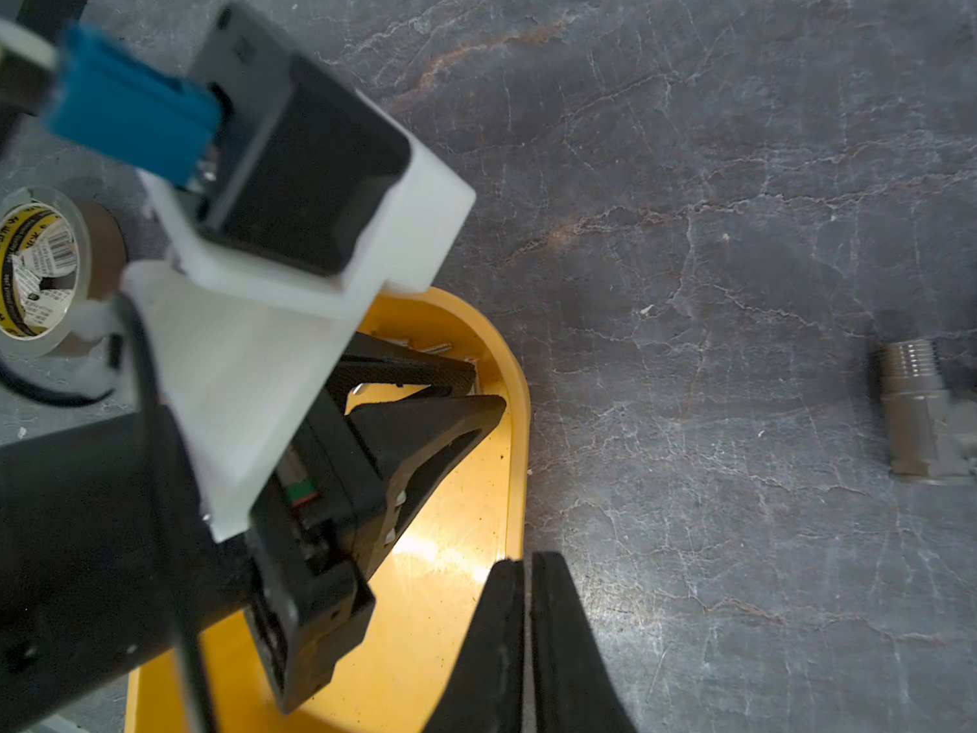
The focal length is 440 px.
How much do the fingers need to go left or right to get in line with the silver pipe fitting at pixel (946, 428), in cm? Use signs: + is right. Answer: 15.9
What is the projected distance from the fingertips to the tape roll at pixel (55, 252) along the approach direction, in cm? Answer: 20.8
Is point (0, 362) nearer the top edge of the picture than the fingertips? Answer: yes
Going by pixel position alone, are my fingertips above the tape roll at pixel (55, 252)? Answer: no
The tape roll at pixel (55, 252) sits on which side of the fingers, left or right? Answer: left
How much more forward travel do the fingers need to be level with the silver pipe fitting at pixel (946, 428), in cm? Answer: 7.5
